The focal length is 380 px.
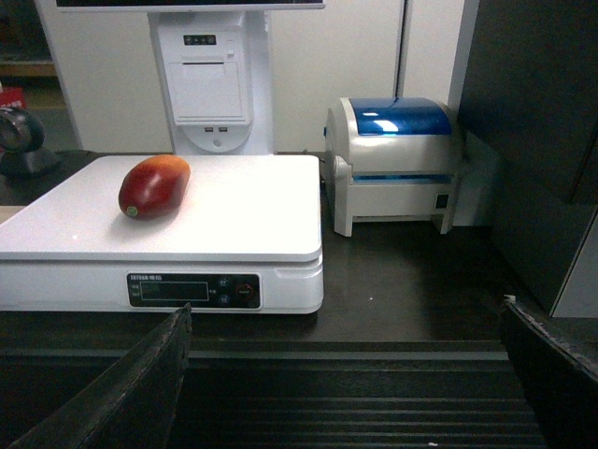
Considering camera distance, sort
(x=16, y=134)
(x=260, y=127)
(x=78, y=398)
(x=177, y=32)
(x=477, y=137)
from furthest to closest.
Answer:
(x=16, y=134)
(x=260, y=127)
(x=177, y=32)
(x=477, y=137)
(x=78, y=398)

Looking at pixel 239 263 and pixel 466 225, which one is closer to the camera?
pixel 239 263

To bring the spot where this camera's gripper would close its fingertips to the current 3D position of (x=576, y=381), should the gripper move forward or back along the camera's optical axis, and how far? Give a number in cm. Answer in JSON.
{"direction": "back", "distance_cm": 2.7}

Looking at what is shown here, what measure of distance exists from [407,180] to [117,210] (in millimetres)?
371

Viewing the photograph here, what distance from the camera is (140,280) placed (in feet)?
1.207

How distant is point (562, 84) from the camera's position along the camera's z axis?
28.6cm

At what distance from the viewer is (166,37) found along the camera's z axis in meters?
0.555

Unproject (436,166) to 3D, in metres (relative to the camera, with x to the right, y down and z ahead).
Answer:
(0.176, -0.088, 0.502)

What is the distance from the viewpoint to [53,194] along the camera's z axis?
47.9cm

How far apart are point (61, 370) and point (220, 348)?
178 millimetres

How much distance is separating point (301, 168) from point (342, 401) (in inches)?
12.40

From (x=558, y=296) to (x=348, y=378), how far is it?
0.236 meters

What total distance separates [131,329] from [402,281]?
1.028ft

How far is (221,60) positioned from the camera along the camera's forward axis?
56.8 centimetres

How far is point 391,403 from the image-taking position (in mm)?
429

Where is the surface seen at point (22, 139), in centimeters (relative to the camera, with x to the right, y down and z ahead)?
(-55.3, -18.2, 73.8)

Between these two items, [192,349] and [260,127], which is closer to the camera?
[192,349]

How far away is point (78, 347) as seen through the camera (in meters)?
0.386

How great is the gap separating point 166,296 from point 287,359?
13.8 centimetres

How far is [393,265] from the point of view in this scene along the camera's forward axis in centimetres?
49.7

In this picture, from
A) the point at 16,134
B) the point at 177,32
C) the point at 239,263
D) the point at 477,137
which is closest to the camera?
the point at 239,263

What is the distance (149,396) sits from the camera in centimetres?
7.7

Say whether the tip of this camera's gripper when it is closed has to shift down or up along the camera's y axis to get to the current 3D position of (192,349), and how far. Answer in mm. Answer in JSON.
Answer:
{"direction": "down", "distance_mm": 96}

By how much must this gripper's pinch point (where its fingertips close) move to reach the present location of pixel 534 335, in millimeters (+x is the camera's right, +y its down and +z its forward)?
(43, 0, -17)

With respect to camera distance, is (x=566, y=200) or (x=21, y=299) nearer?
(x=566, y=200)

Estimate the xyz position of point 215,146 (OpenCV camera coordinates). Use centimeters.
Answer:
(-15.7, -15.1, 66.2)

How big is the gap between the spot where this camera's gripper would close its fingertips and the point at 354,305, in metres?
0.335
